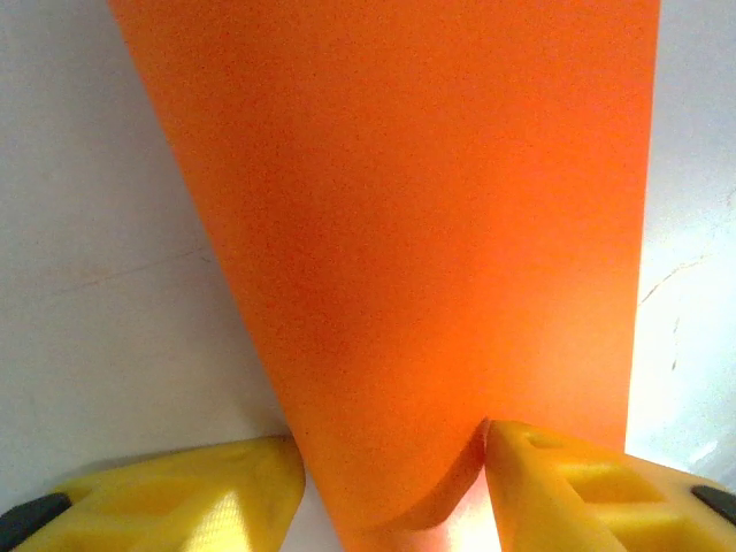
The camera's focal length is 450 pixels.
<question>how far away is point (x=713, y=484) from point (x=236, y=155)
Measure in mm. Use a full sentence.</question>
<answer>The segment joining point (x=236, y=155) and point (x=713, y=484) has a length of 82 mm.</answer>
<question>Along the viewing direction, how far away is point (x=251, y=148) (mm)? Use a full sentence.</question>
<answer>The camera is separated from point (x=251, y=148) by 61 mm.</answer>
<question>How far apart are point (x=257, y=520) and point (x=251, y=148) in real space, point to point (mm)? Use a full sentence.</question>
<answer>distance from point (x=257, y=520) to point (x=251, y=148) is roughly 60 mm</answer>
